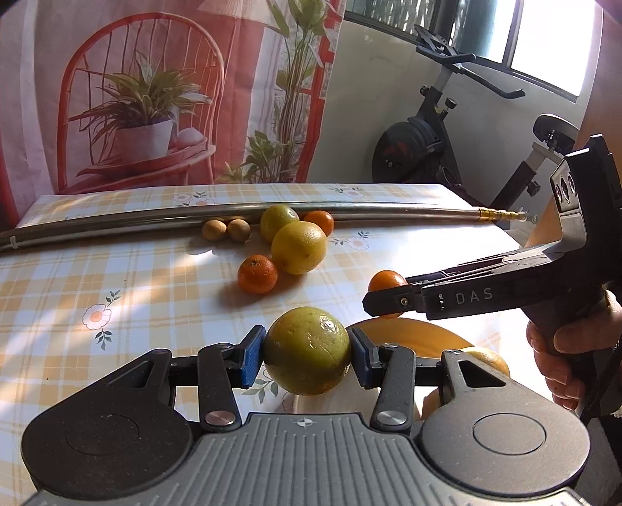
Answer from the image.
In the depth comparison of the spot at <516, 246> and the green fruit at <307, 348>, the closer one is the green fruit at <307, 348>.
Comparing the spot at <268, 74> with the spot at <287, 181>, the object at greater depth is the spot at <287, 181>.
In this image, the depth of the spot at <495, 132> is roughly 1.04 metres.
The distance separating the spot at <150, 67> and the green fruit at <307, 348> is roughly 0.62 metres.
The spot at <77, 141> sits 0.39 metres from the camera.
